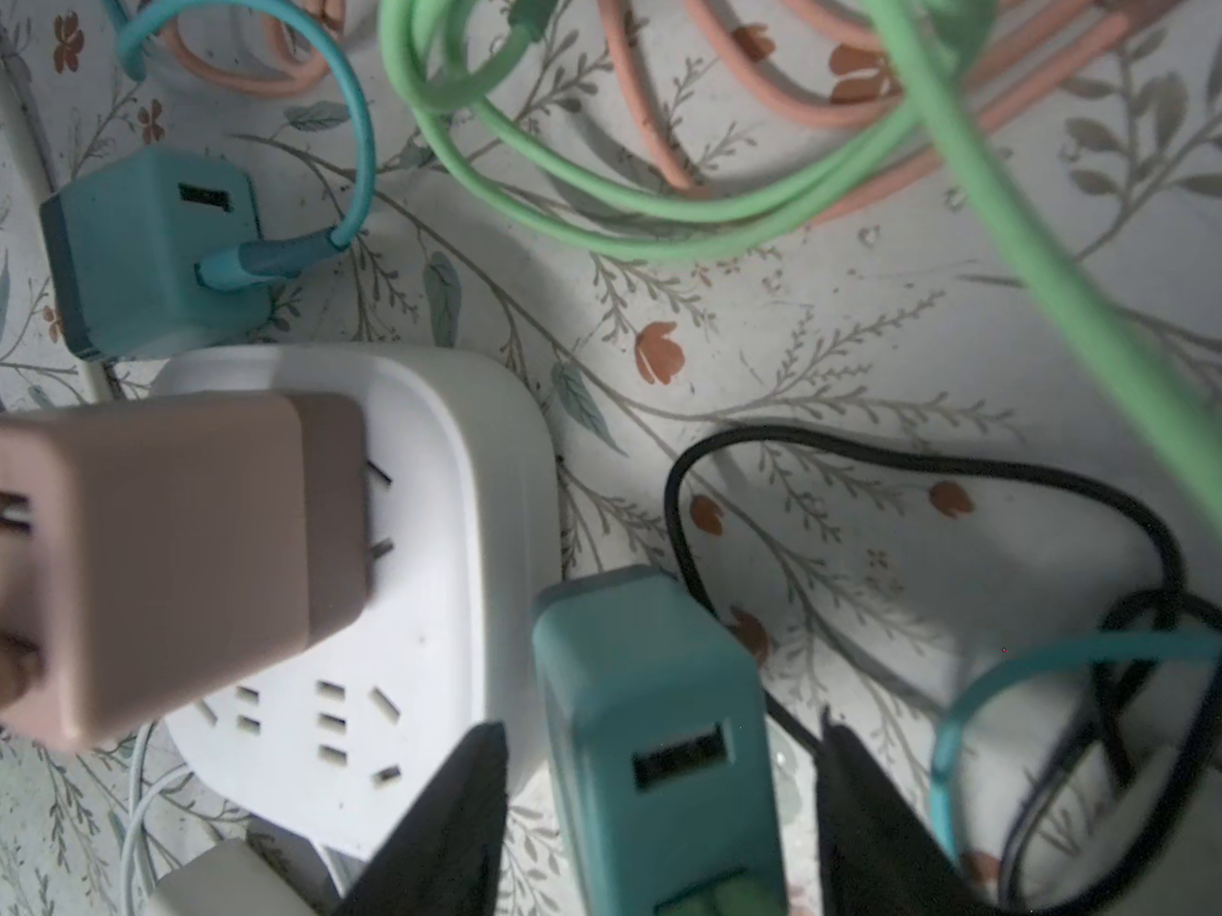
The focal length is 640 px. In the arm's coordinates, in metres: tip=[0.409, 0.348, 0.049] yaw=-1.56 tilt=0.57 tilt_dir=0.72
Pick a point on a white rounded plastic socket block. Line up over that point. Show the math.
White rounded plastic socket block: pixel (321, 744)
Spot straight below the gripper: (655, 760)
Offset right in the picture ≈ -0.077 m
Offset up in the picture ≈ -0.018 m, ignoring height (the point only appears above the landing spot because of the viewpoint)
Picture right, in the arm's axes = (cos(yaw), sin(yaw)) = (cos(-1.56), sin(-1.56)) = (0.011, -1.000)
Picture up, in the arm's axes = (-sin(yaw), cos(yaw)) = (1.000, 0.011)
Move = offset right × picture right + offset up × picture up = -0.077 × (0.011, -1.000) + (-0.018) × (1.000, 0.011) = (-0.019, 0.077) m
Goal = tip + move = (0.409, 0.348) + (-0.019, 0.077) = (0.390, 0.425) m
Length of the move = √((-0.019)² + 0.077²) = 0.079 m
Lined up to begin with (within 0.02 m)? 0.079 ≥ 0.02, so no
